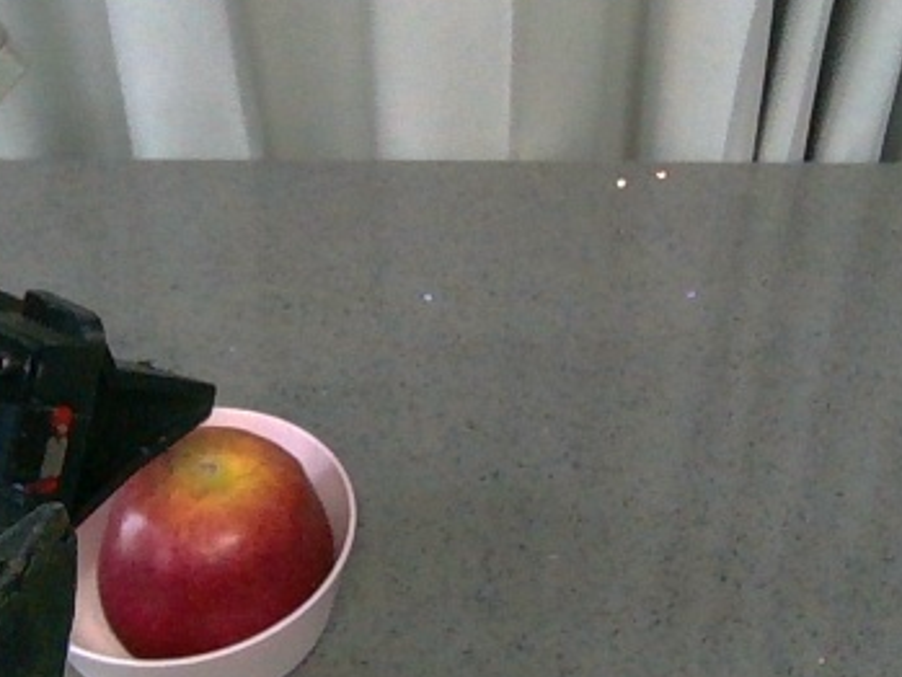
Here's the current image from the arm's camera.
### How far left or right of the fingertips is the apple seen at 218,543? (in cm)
7.3cm left to line up with the apple seen at 218,543.

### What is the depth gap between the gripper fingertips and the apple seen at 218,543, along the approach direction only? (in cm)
Approx. 17.3cm.

